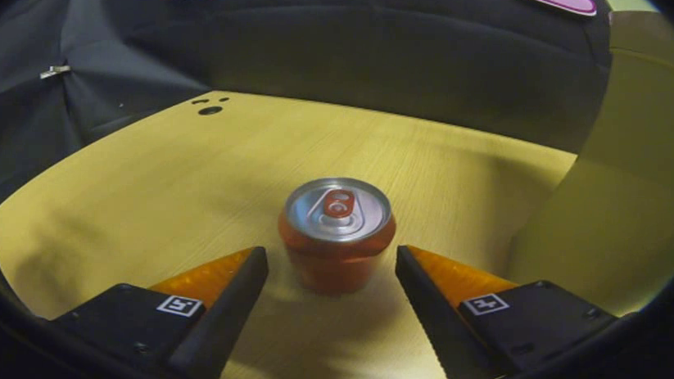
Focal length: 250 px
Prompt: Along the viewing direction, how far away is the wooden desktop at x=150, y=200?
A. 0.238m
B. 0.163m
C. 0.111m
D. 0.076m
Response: A

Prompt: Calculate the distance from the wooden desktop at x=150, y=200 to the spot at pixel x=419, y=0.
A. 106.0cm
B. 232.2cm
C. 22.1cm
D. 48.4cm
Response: D

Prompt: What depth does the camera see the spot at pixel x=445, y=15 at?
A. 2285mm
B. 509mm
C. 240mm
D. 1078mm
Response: C

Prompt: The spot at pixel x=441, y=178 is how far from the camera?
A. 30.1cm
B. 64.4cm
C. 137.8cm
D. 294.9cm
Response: A

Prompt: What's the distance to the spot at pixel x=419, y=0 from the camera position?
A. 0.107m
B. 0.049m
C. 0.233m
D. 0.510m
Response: C

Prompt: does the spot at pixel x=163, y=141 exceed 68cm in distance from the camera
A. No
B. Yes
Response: A

